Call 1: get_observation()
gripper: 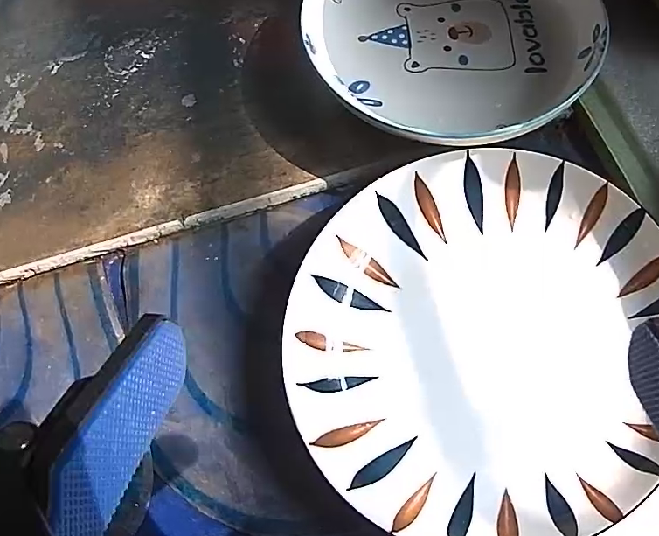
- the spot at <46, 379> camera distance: 27.9 cm
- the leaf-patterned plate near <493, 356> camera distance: 25.4 cm
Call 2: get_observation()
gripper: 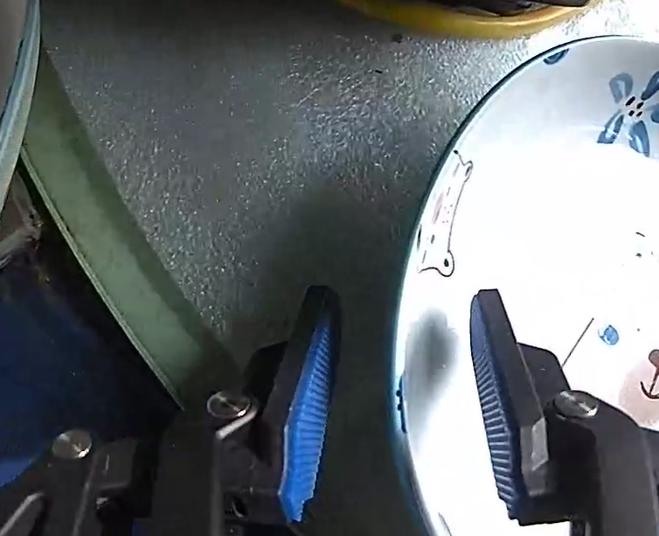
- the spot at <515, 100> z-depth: 12.3 cm
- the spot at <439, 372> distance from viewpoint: 12.4 cm
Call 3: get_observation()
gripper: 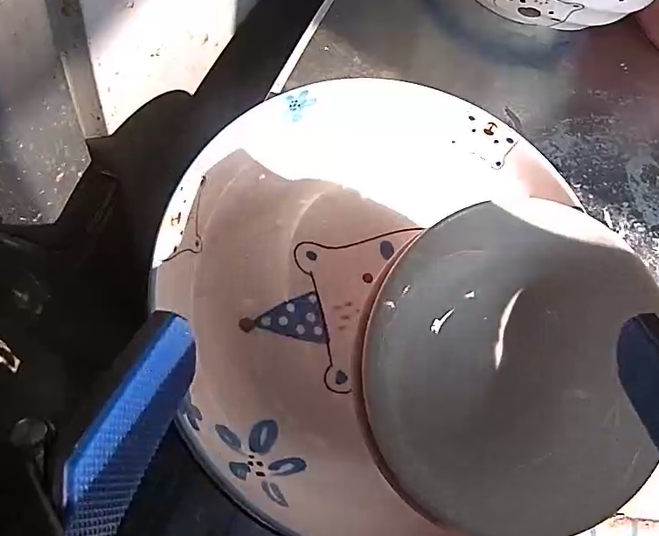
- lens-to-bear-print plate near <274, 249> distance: 20.8 cm
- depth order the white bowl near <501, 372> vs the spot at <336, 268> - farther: The spot at <336, 268>
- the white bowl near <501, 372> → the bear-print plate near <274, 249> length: 9.6 cm
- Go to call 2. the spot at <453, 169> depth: 11.4 cm
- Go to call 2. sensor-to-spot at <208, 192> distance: 14.3 cm
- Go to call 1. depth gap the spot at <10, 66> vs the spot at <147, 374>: 26.0 cm
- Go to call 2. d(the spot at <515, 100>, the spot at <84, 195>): 12.0 cm
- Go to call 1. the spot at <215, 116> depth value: 32.1 cm
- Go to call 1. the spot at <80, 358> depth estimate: 28.2 cm
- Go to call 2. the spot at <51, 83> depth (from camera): 14.1 cm
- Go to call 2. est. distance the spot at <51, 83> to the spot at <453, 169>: 12.1 cm
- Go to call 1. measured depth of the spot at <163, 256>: 29.8 cm
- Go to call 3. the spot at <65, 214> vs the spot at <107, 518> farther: The spot at <65, 214>
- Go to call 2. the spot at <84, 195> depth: 14.0 cm
